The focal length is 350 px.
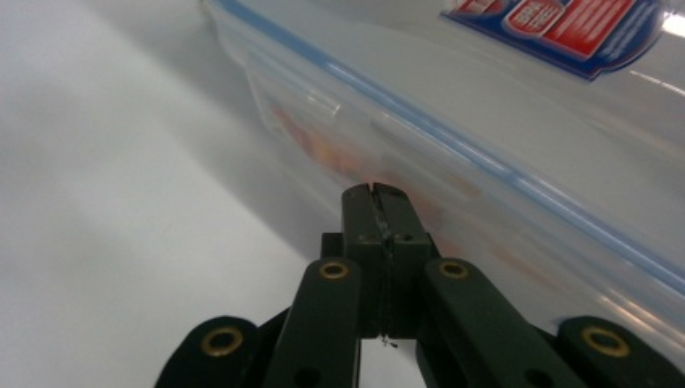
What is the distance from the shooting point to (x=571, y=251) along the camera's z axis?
137 millimetres

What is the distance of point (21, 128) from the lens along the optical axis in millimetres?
192

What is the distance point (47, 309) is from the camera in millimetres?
143

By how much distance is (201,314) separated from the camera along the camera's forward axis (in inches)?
5.58

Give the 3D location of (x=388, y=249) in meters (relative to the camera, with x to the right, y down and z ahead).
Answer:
(0.011, 0.013, 0.080)

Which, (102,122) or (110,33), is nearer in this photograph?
(102,122)

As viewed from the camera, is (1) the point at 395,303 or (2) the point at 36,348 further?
(2) the point at 36,348

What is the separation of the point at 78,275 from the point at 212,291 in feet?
0.20

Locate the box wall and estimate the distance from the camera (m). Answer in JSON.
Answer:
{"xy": [500, 122], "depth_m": 0.189}

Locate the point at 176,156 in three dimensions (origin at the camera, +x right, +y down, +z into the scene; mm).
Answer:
(-86, -20, 182)

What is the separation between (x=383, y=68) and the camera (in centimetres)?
20.8

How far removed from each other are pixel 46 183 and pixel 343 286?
0.18 meters

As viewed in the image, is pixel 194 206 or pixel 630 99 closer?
pixel 194 206

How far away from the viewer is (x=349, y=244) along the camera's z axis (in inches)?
3.15

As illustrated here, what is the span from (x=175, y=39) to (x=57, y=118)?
3.32 inches

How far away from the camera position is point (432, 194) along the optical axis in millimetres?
159

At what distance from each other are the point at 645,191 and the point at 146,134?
253 mm

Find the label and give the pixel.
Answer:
(558, 25)

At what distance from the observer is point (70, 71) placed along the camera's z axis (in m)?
0.21
